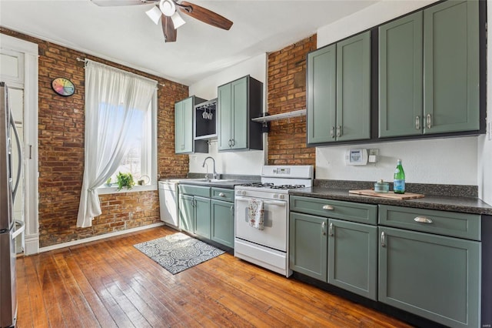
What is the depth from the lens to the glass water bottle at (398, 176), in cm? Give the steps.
Opposite edges: (399, 159), (399, 193)
Actual span across the view: about 30.8 cm
Span in pixels = 193 - 159 = 34 px
Focal length: about 220 px
Depth = focal length * actual span / span in pixels = 220 * 30.8 / 34 = 199.3 cm
